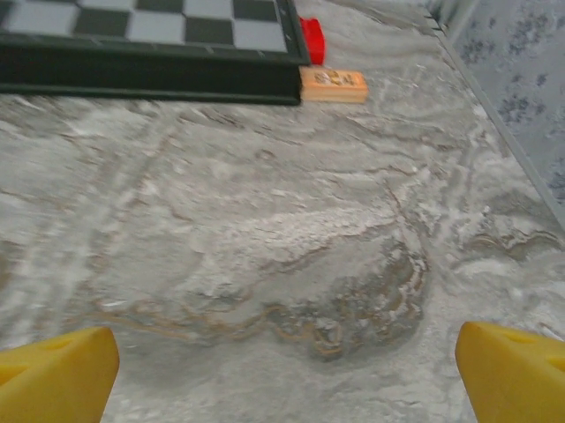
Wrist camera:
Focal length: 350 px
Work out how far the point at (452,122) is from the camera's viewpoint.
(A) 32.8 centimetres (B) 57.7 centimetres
A
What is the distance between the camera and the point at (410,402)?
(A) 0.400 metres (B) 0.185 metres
B
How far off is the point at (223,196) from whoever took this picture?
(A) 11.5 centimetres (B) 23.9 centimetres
B
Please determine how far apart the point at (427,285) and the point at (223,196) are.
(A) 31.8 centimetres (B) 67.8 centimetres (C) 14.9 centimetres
C
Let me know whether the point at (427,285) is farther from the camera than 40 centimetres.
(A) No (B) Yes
A
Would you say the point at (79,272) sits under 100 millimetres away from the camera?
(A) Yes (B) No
B
